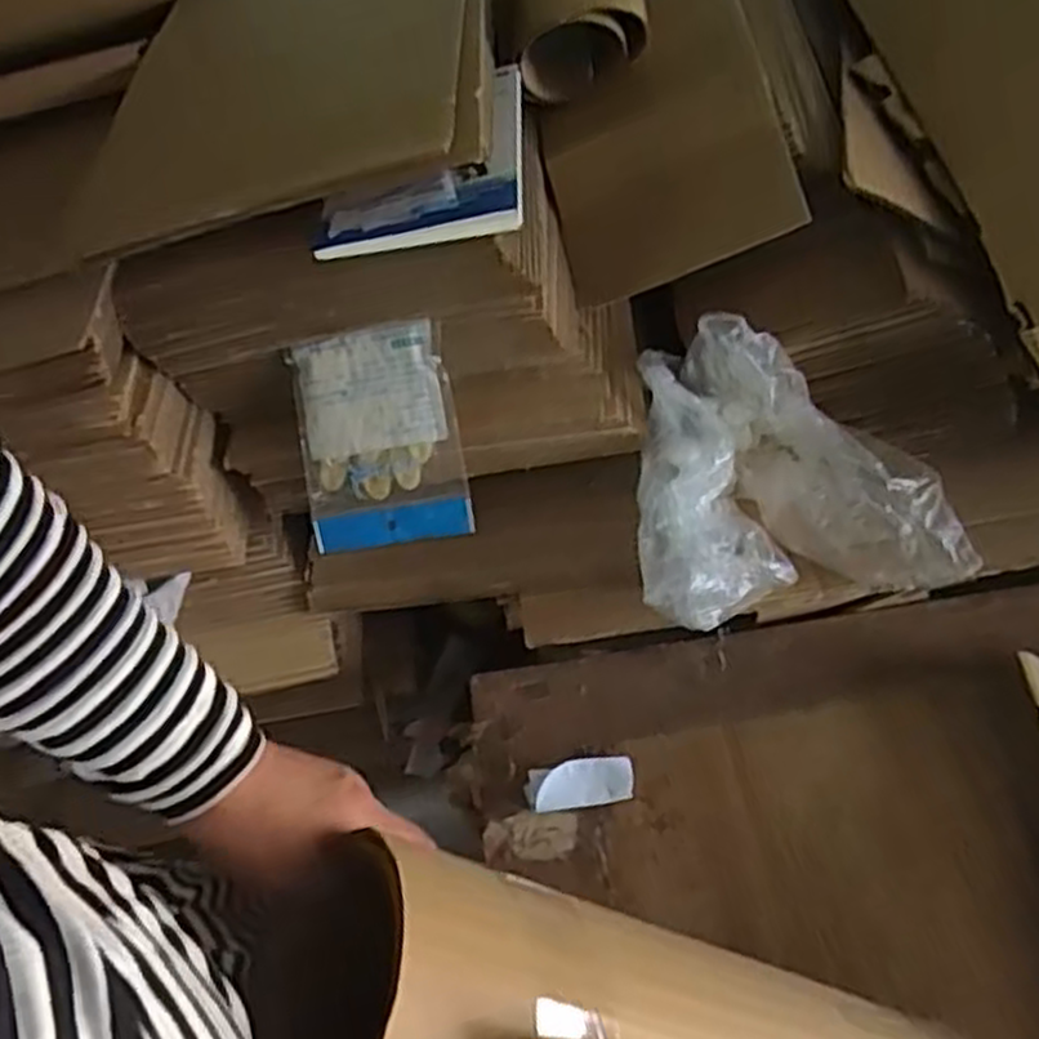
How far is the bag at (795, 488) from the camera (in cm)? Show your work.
Endpoints: (638, 558), (982, 558)
Physical size ≈ 27.6 cm
Size in the image = 982 − 638 = 344 px
Focal length ≈ 950 px
Depth = focal length × physical size / size in the image = 950 × 27.6 / 344 = 76.2 cm
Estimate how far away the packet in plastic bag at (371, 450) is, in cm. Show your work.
Endpoints: (367, 327), (397, 545)
Physical size ≈ 18.6 cm
Size in the image = √((397 − 367)² + (545 − 327)²) = 220 px
Depth = focal length × physical size / size in the image = 950 × 18.6 / 220 = 80.3 cm
